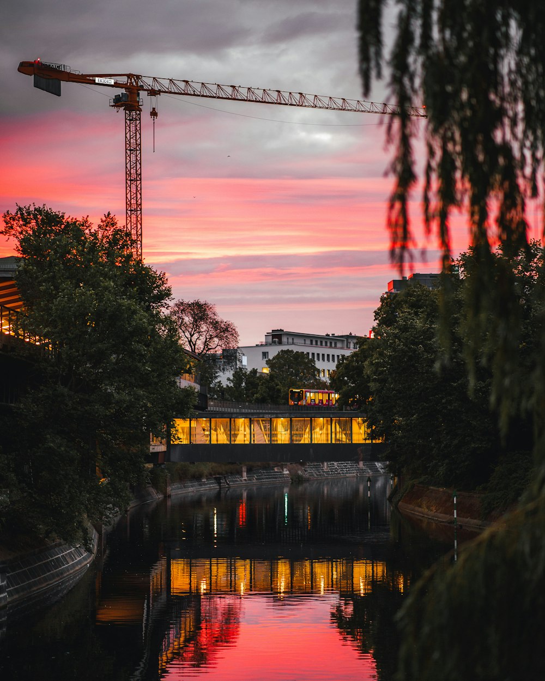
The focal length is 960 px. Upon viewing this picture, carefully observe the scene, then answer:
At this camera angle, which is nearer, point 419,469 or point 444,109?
point 444,109

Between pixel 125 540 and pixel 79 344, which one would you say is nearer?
pixel 79 344

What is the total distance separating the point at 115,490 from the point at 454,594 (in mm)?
36513

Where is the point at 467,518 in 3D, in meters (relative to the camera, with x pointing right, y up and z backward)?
(12.45, -11.33, -61.47)

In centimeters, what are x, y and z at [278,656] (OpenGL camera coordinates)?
(19, -949, -2898)

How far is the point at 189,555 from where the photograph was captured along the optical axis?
5384 cm

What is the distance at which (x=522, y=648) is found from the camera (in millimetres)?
7836

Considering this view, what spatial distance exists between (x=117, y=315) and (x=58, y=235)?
8101 millimetres

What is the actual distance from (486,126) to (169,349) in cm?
4172

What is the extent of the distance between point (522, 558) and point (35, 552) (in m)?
35.8

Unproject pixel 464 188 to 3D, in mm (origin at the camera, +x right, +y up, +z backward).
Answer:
(1655, 1311, -8336)

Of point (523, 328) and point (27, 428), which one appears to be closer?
point (27, 428)

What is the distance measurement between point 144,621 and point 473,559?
29.2m

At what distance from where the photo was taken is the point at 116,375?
142ft

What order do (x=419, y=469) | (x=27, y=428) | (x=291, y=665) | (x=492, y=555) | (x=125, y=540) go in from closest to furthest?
(x=492, y=555), (x=291, y=665), (x=27, y=428), (x=125, y=540), (x=419, y=469)

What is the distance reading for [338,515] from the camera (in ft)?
262

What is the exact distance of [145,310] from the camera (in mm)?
54125

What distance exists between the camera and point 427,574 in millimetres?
8359

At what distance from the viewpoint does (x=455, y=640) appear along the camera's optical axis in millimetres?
7762

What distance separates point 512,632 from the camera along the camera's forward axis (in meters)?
7.82

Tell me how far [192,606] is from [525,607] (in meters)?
32.0

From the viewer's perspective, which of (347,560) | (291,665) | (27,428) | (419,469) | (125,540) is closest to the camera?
(291,665)

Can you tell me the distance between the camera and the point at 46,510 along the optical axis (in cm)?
3881
